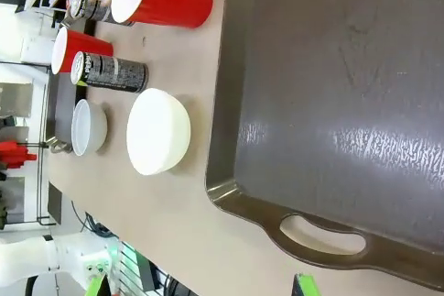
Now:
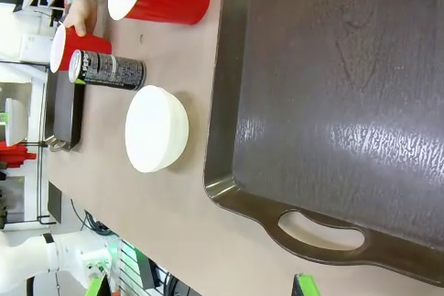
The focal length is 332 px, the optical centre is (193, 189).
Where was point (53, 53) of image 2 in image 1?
[55, 54]
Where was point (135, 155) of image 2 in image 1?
[137, 157]
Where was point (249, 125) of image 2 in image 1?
[251, 128]
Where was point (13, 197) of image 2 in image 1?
[13, 198]
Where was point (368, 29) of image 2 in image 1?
[371, 34]
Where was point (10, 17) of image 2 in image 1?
[12, 18]
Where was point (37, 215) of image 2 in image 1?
[37, 216]
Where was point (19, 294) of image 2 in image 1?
[18, 295]
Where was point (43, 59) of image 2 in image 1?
[44, 60]
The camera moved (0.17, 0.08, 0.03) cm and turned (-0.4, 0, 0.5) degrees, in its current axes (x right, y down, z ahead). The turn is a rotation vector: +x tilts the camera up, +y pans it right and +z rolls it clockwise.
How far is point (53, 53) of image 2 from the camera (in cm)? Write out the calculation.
Match in image 1: (55, 54)
Lens distortion: too large to triangulate
Depth by eye ≈ 59.5 cm
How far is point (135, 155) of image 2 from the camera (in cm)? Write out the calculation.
Match in image 1: (137, 157)
Lens distortion: small
Without the rotation = (137, 157) rotated by (0.4, 0, -0.5) degrees = (137, 155)
Shift in x = 137 - 135 = 2 px, too small to triangulate
Depth by eye ≈ 44.4 cm
